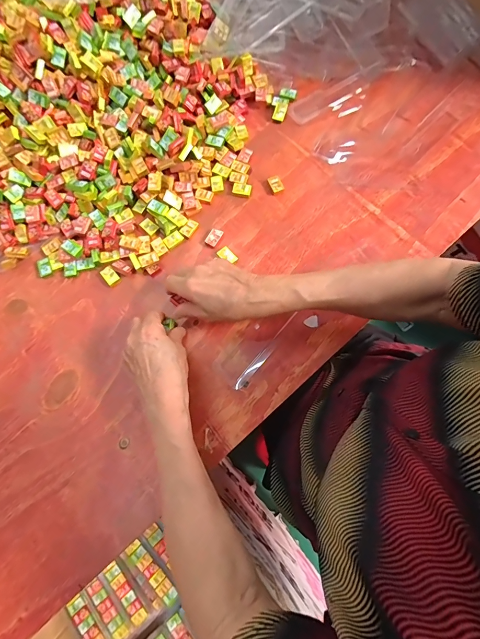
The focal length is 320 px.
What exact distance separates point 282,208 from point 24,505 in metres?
0.49

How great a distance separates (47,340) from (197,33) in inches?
20.49

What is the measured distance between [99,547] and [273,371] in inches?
10.84

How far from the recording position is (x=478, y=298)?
10.83 inches

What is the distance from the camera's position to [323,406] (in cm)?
42.4

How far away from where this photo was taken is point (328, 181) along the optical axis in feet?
1.53

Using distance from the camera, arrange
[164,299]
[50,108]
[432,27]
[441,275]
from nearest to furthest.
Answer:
[441,275] < [164,299] < [50,108] < [432,27]

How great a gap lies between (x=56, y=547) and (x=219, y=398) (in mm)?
239

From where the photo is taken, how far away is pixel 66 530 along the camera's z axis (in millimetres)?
355

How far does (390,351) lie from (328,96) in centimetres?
41.3

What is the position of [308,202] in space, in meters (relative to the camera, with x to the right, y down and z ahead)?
(0.099, -0.168, 0.459)

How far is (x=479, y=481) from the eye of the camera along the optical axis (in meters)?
0.21

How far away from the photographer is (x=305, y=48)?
0.51m

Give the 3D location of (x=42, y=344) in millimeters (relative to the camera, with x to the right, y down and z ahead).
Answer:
(-256, 32, 413)

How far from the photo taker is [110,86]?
0.47 m

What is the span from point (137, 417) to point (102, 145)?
378mm

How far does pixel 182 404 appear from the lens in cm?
31.8

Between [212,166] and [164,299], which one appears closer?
[164,299]

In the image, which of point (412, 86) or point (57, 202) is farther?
point (412, 86)

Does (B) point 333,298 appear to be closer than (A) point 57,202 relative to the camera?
Yes

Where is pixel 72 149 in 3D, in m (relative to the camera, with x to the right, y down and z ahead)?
(-0.238, -0.242, 0.453)

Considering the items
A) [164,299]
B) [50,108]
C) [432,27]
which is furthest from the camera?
[432,27]

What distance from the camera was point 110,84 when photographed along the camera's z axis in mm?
471
